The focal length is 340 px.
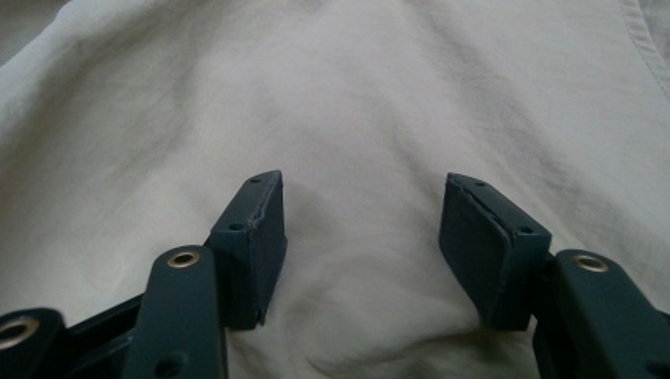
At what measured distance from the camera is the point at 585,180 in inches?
4.75

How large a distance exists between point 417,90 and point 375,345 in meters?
0.10

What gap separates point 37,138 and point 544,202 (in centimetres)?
20.7

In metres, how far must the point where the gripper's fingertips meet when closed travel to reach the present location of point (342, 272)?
0.02

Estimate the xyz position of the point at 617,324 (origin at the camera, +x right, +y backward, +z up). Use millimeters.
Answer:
(45, -54, -21)

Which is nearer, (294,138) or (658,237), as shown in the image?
(658,237)

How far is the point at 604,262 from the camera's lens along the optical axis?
0.07 m

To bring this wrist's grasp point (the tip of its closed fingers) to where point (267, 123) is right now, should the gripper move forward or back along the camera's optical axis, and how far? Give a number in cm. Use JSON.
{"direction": "forward", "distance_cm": 4.2}

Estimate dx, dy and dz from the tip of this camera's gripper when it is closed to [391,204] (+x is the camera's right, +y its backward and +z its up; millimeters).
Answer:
(13, -17, 1)

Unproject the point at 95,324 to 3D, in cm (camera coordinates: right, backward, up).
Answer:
(-4.5, -6.4, -2.6)

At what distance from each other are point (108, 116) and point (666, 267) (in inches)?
8.65

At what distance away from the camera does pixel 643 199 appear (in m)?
0.12

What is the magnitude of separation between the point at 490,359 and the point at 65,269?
143 millimetres

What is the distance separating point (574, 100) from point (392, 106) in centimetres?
7.2

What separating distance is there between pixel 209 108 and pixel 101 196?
6.0 cm

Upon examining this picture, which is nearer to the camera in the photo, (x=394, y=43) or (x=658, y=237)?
(x=658, y=237)

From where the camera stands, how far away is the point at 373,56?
0.16 m

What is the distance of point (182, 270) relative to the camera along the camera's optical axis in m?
0.07

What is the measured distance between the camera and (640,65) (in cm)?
14.6

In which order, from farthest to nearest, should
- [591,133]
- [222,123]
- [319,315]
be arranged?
[222,123] → [591,133] → [319,315]

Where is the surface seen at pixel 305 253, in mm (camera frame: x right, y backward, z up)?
(-10, -122, -23)

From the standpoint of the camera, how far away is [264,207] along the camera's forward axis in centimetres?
8.6

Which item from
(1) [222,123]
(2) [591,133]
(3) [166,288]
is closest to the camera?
(3) [166,288]

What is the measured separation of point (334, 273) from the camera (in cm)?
11.3

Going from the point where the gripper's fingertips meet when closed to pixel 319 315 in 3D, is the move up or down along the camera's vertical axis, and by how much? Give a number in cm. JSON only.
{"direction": "down", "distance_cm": 3.2}

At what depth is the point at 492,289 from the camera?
7.9 cm
